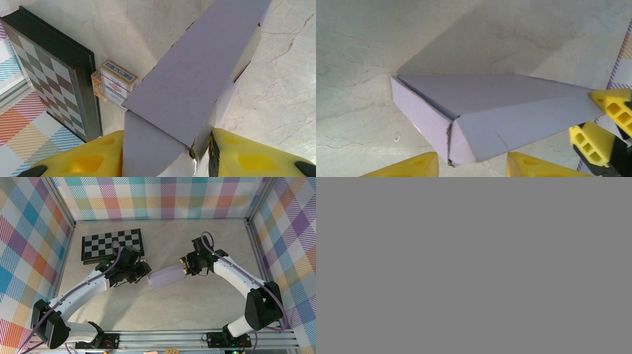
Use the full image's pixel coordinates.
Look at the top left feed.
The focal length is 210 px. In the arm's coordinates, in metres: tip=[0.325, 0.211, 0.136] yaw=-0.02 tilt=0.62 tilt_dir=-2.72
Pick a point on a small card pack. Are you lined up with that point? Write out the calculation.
Small card pack: pixel (117, 81)
Going straight down, the gripper lands at: (251, 18)
Error right in the picture ~ -0.158 m
Error up in the picture ~ -0.144 m
Picture right, in the arm's axes = (cos(yaw), sin(yaw)) = (cos(-0.02), sin(-0.02)) = (1.000, -0.020)
Picture up, in the arm's axes = (-sin(yaw), cos(yaw)) = (0.020, 1.000)
Move = error right * picture right + error up * picture up = -0.158 * (1.000, -0.020) + (-0.144) * (0.020, 1.000) = (-0.161, -0.141) m
Target = tip + move = (0.325, 0.211) + (-0.161, -0.141) = (0.164, 0.070) m
Length of the move = sqrt((-0.161)**2 + (-0.141)**2) = 0.214 m
Lined up (within 0.02 m)? 0.214 >= 0.02, so no
